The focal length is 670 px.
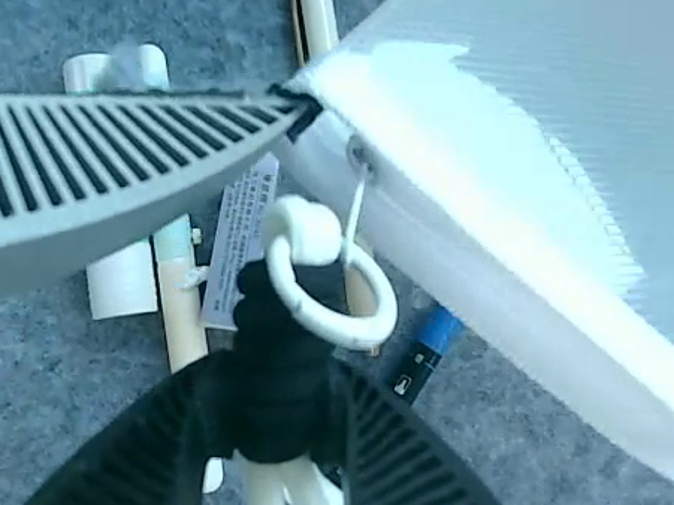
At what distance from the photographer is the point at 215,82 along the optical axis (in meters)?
0.220

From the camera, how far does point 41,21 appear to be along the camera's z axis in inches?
8.59

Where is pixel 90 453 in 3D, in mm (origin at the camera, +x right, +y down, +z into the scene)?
(-35, 29, 95)

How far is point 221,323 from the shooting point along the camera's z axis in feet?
0.649

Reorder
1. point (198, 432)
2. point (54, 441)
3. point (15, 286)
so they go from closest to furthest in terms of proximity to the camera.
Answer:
point (15, 286) → point (198, 432) → point (54, 441)

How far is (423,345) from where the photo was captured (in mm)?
209

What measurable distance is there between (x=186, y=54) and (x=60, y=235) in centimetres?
15.2

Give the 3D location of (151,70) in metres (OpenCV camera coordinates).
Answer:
(-0.058, -0.057, 0.210)

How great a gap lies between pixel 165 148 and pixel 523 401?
158mm

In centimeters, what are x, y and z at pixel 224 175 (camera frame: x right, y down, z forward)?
(-1.8, -1.2, 10.6)

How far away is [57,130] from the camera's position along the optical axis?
0.298 ft

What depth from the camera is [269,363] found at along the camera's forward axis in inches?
4.31

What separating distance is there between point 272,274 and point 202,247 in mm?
121

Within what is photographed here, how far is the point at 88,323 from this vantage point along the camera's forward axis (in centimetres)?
21.2

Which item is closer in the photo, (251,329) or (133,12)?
(251,329)

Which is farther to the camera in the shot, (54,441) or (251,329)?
(54,441)

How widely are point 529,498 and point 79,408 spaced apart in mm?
144

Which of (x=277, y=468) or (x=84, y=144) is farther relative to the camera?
(x=277, y=468)

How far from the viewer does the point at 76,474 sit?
0.091 m

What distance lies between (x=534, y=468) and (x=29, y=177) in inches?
7.20

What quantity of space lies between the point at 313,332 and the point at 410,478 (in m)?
0.025

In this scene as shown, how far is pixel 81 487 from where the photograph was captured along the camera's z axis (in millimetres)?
89

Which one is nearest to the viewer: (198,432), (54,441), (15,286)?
(15,286)
